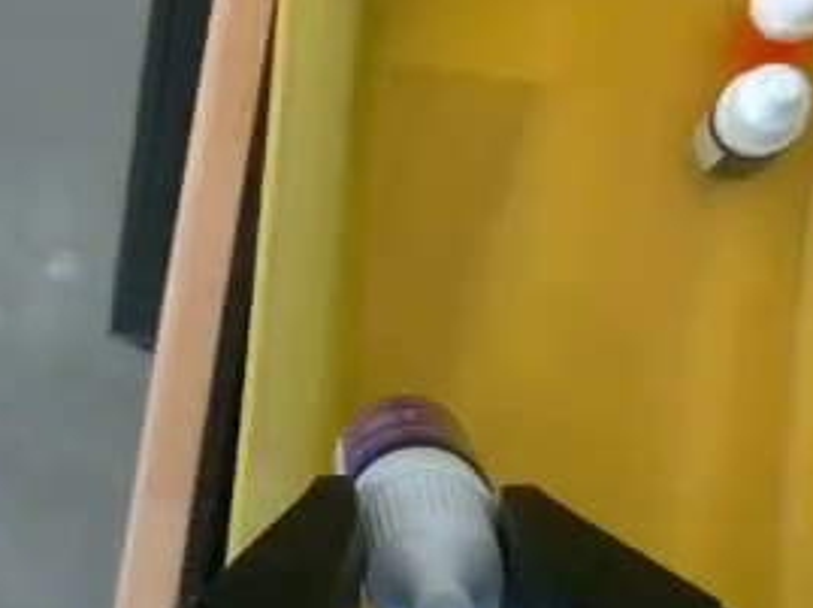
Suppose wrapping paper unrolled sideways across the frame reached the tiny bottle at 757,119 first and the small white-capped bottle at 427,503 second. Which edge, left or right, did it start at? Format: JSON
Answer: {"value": "right"}
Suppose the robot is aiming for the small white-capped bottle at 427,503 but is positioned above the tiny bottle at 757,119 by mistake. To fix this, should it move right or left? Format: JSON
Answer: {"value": "left"}
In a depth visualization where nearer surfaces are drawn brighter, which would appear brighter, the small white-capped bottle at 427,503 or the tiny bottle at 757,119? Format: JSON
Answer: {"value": "the small white-capped bottle"}
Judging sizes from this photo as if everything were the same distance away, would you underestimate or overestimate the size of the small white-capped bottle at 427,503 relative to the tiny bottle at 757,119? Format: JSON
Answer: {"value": "overestimate"}
